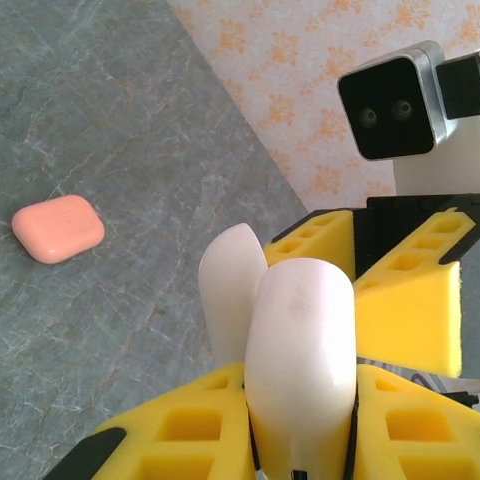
Looking at the picture, what's the actual width of the coral-pink closed case seen at (58, 228)?
=> 6 cm
For the white charging case seen at (298, 341) and the coral-pink closed case seen at (58, 228), which is farther from the camera?
=> the coral-pink closed case
